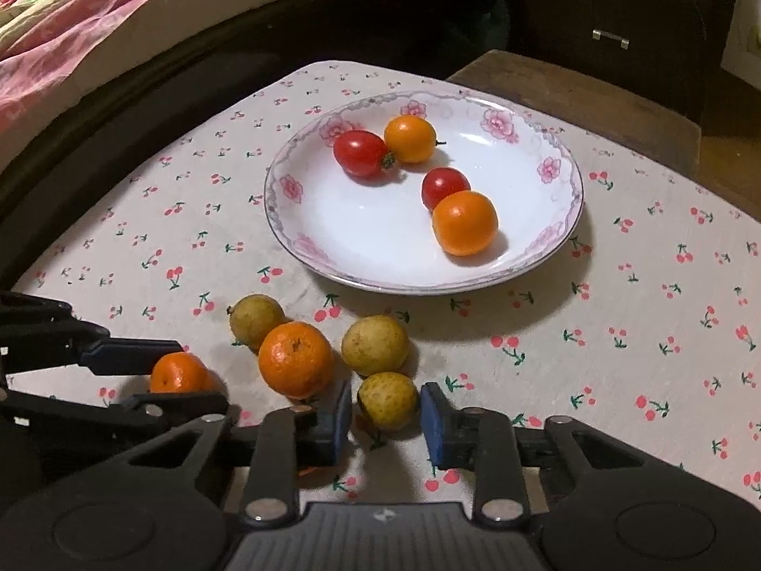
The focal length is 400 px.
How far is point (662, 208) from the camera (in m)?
0.23
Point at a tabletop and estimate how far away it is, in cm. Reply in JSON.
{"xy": [676, 299], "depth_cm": 18.9}
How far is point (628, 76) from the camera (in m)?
0.74
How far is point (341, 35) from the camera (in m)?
0.48
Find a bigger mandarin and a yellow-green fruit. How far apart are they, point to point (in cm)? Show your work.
Bigger mandarin: pixel (297, 360), depth: about 16.7 cm
Yellow-green fruit: pixel (387, 399), depth: about 15.1 cm
Offset across the image: about 4.0 cm
Depth offset = 16.7 - 15.1 = 1.6 cm
Distance = sqrt(offset across the image^2 + depth offset^2) = sqrt(4.0^2 + 1.6^2) = 4.3 cm
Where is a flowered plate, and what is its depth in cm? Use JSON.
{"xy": [531, 233], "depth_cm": 21.0}
